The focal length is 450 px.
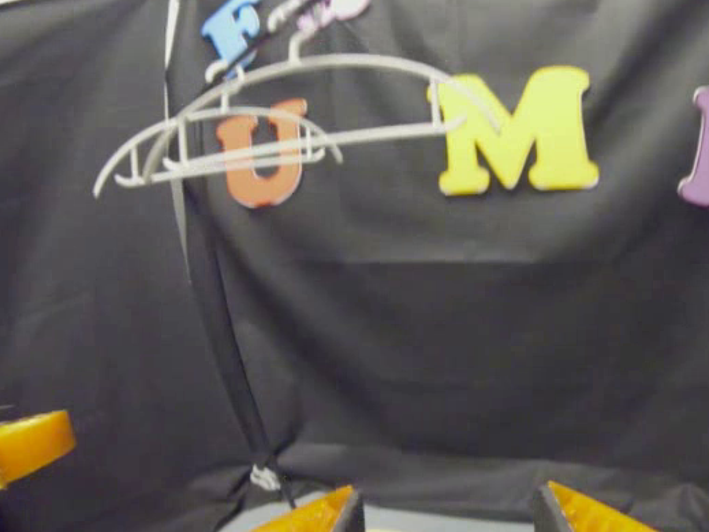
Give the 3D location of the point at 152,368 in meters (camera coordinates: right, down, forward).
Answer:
(-0.618, 0.315, 1.177)

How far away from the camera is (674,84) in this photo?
2.191 feet

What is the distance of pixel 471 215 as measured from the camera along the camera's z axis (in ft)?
3.03

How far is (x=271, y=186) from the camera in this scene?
108.1 centimetres

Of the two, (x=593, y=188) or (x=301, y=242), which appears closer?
(x=593, y=188)

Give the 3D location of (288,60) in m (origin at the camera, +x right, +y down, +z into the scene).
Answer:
(-0.194, -0.596, 1.006)

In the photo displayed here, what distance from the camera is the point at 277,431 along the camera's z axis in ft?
4.25

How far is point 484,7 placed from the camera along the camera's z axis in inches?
31.84

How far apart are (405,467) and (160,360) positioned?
845mm

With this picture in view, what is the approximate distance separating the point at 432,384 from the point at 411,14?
106.1 cm

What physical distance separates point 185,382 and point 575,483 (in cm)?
121.3

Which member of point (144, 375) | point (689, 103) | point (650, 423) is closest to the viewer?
point (689, 103)

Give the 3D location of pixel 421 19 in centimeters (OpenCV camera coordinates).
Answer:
(11.4, -65.9, 86.8)

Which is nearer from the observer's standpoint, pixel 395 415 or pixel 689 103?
pixel 689 103

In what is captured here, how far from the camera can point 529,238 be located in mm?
876

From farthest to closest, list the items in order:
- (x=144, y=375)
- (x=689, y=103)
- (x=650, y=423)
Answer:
(x=144, y=375) → (x=650, y=423) → (x=689, y=103)

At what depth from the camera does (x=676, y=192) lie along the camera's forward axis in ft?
2.37

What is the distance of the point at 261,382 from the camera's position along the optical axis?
1261mm

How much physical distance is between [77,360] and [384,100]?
1.11m

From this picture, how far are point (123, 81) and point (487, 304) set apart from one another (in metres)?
1.27

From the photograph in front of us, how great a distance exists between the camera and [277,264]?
3.756 feet

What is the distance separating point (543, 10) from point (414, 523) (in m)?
1.61

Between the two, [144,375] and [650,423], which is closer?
[650,423]
